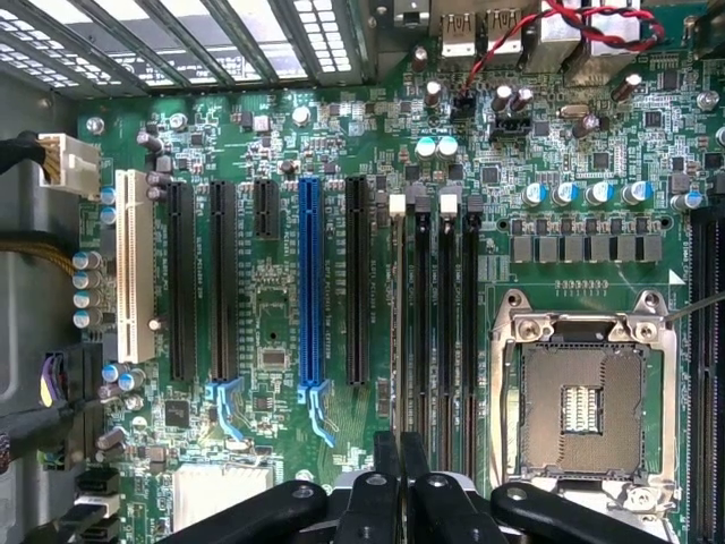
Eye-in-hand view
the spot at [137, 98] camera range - 209 millimetres
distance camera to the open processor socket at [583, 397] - 190 millimetres
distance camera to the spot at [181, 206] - 199 millimetres
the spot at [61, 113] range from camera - 208 millimetres
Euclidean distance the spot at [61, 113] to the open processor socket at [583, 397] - 270 millimetres
